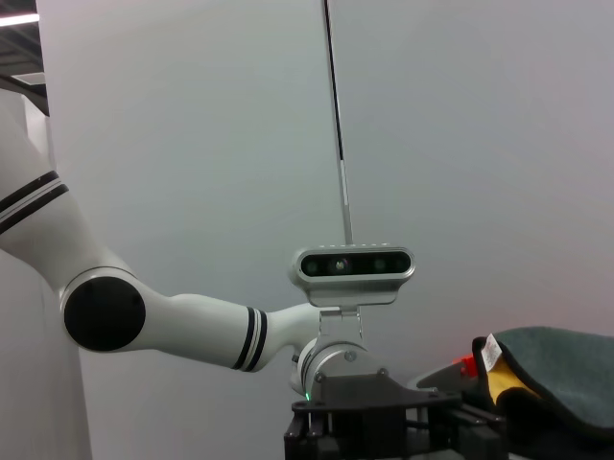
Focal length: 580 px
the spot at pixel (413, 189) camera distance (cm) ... 74
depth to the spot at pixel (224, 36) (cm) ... 74
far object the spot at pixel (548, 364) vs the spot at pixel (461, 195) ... spot at pixel (461, 195)
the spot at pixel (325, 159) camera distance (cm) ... 74
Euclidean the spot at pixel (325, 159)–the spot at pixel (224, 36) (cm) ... 20
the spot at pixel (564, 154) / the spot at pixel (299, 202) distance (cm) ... 34
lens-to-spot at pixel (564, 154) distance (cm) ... 73
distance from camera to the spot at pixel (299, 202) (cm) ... 75
